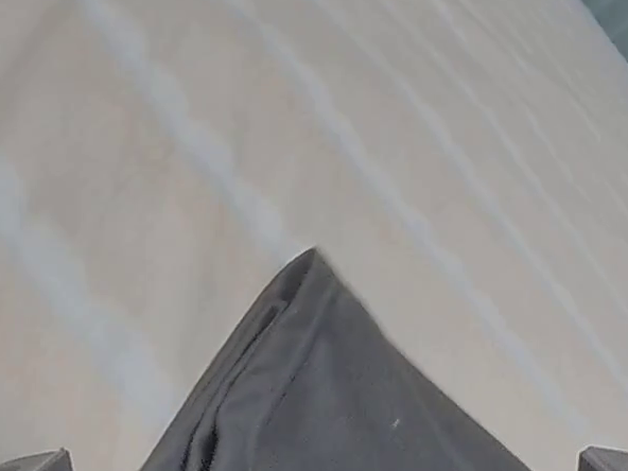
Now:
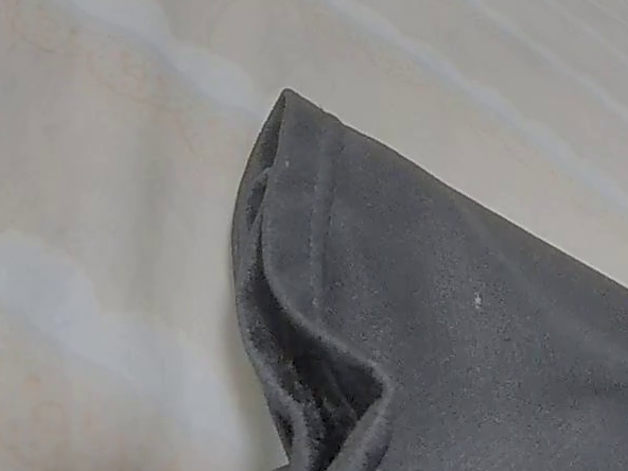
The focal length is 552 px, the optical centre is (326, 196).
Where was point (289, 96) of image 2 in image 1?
[314, 253]
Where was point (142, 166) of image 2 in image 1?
[198, 274]
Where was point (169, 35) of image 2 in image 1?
[234, 171]
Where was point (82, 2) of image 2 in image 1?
[180, 128]
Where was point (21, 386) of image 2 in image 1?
[97, 406]
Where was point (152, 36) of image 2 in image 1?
[223, 169]
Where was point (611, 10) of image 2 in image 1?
[588, 193]
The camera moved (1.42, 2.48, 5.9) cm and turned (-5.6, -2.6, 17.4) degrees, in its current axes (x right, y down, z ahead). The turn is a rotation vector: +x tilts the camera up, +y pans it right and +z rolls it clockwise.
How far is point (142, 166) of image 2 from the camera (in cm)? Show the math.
In image 1: (198, 274)
Lens distortion: small
Corrected for the turn = (198, 274) rotated by (5.6, 2.6, -17.4) degrees = (246, 250)
Parallax in x = 246 - 142 = 104 px
Pixels from centre = 246 - 326 = -80 px
Depth = (focal length * move right - pixels from centre * move ahead) / parallax = (552 * 1.42 - (-80) * 5.9) / 104 = (783.84 - (-472)) / 104 = 1255.84 / 104 = 12.1 cm
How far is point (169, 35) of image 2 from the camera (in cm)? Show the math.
In image 1: (234, 171)
Lens distortion: too large to triangulate
Estimated depth ~ 14.7 cm
